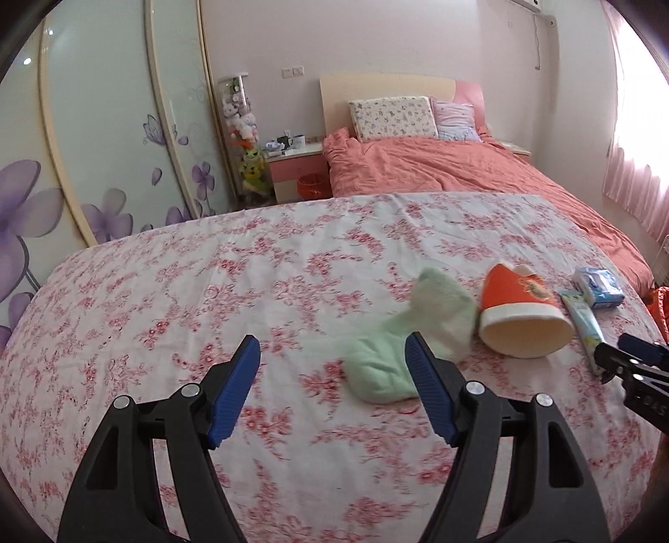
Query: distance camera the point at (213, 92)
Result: 1.581 metres
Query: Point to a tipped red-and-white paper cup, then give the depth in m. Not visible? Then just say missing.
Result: (522, 309), 0.146 metres
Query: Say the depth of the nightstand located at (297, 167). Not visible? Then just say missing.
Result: 1.779 metres
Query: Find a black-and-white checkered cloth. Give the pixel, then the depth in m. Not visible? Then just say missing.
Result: missing
